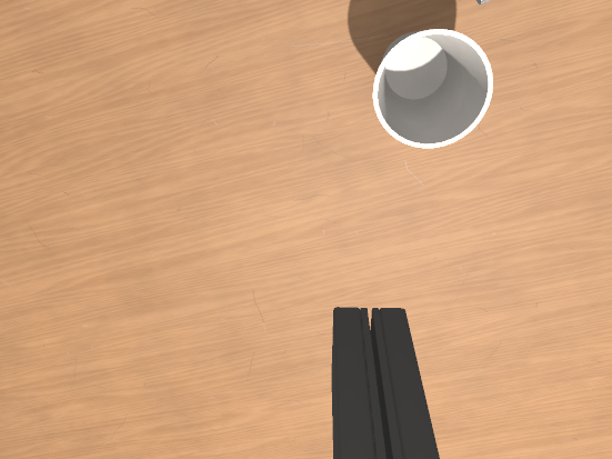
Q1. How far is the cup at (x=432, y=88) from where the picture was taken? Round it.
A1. 40 centimeters

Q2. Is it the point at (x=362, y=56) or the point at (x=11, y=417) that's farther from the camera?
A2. the point at (x=11, y=417)

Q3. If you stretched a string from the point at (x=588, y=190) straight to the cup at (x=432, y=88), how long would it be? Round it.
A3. 15 centimeters

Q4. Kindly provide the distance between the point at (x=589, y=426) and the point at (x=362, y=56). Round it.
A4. 43 centimeters

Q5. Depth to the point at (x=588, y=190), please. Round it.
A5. 44 centimeters

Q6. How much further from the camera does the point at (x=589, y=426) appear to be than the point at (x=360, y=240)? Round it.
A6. 8 centimeters

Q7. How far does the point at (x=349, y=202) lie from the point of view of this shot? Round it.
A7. 45 centimeters

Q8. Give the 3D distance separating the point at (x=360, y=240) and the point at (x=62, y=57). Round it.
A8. 27 centimeters

